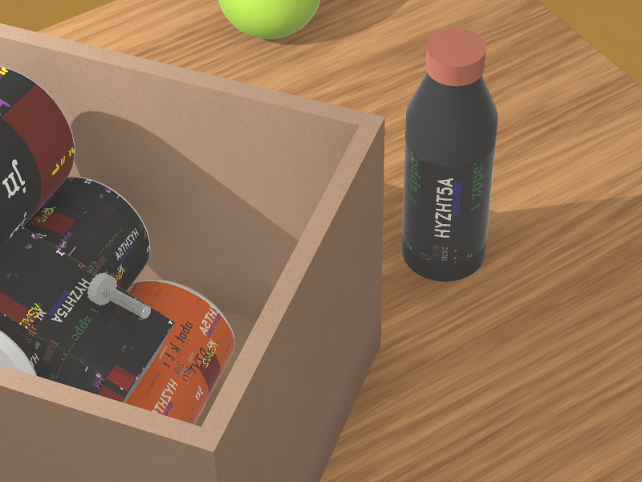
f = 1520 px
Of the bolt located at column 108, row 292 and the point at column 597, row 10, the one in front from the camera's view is the bolt located at column 108, row 292.
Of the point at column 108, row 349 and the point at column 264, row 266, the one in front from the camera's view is the point at column 108, row 349.
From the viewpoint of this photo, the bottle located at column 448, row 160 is 79.2 cm away.
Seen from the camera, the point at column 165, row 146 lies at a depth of 76.5 cm.
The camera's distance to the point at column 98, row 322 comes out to 70.0 cm.
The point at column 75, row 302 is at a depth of 70.2 cm.
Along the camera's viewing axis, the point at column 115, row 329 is 70.2 cm out.
